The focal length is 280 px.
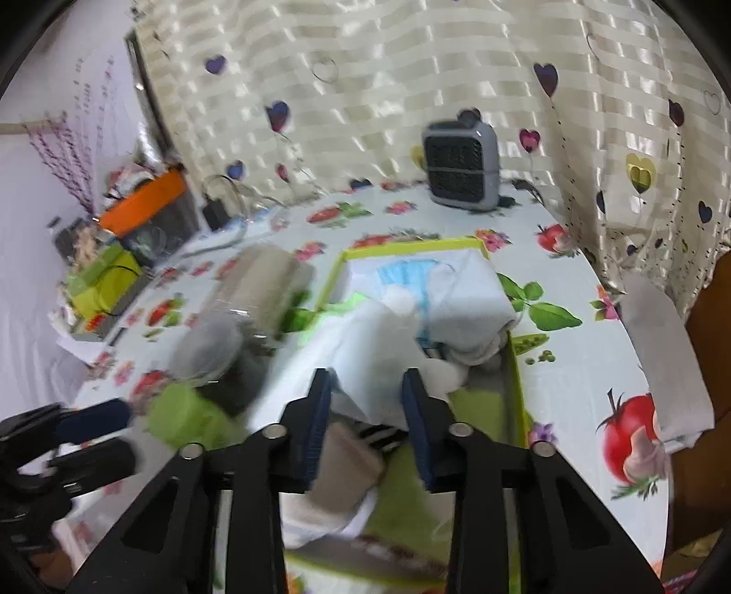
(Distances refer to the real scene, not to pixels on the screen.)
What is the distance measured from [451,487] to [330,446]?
0.253 feet

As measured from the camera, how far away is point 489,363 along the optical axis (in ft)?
0.535

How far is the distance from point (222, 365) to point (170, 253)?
0.625m

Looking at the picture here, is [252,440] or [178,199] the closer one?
[252,440]

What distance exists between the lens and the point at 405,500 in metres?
0.110

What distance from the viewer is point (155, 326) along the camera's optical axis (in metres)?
0.370

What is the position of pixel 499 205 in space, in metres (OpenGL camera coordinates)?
(0.207, 0.154, -0.375)

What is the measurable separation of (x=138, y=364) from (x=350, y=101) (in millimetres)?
557

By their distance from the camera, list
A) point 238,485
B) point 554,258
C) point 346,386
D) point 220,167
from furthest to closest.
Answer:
point 220,167
point 554,258
point 346,386
point 238,485

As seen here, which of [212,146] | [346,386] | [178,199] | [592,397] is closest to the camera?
[346,386]

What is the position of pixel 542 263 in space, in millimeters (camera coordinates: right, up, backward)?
(194, 46, -258)

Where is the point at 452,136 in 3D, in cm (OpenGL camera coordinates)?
(12.0, 22.7, -31.3)

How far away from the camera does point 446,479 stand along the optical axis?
6.4cm

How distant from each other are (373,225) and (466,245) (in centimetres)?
18.0

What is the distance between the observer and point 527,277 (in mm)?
251

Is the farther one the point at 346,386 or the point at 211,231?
the point at 211,231

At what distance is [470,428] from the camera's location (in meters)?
0.076

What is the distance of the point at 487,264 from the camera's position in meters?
0.179

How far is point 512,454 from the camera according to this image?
0.067m

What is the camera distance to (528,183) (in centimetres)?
43.6

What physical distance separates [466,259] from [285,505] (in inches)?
7.35

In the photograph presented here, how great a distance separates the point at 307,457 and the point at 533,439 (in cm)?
14.9

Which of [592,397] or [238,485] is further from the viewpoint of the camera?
[592,397]
